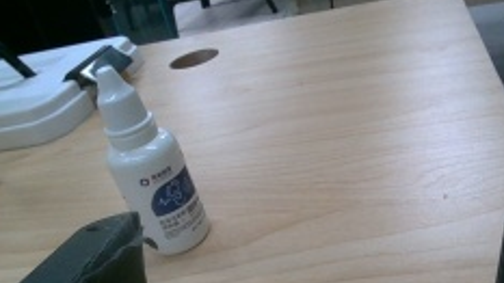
Q1. real length of the small white bottle at x=148, y=167 in centimeters?
A1. Approx. 8.3 centimeters.

Q2. Planning a pinch grasp on the small white bottle at x=148, y=167: how wide is it in centimeters?
A2. Approx. 2.8 centimeters.

